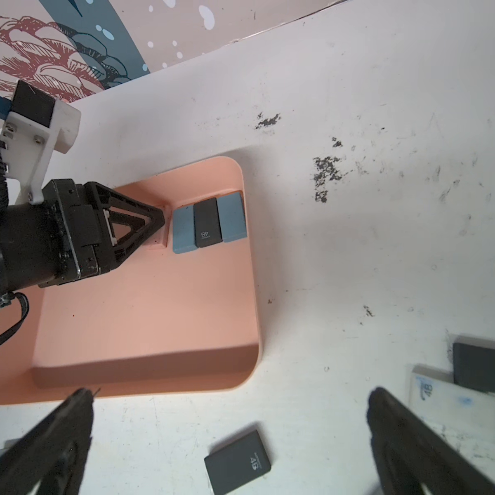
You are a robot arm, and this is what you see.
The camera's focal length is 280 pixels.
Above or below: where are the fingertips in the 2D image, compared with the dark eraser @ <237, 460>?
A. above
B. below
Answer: A. above
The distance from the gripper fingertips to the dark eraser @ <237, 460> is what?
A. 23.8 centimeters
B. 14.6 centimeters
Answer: B. 14.6 centimeters
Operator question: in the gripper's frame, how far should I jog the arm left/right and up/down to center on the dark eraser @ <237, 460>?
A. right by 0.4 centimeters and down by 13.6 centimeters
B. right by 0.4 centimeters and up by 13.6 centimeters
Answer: A. right by 0.4 centimeters and down by 13.6 centimeters
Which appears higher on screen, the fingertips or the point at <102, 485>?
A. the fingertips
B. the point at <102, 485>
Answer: A. the fingertips
